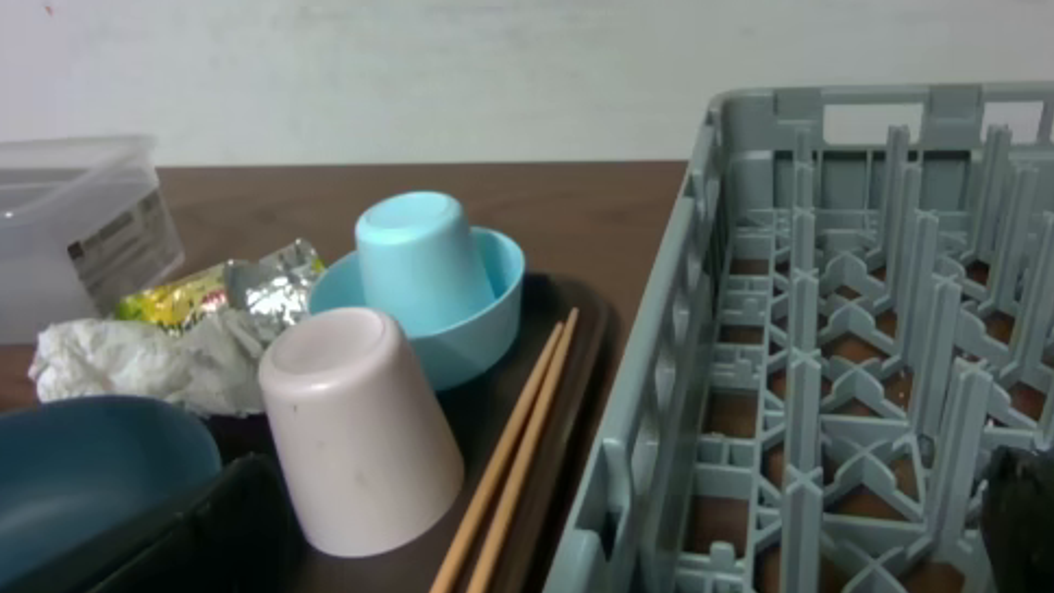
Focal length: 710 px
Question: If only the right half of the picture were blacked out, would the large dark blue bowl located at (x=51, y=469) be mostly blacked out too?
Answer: no

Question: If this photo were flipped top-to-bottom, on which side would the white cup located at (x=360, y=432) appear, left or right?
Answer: left

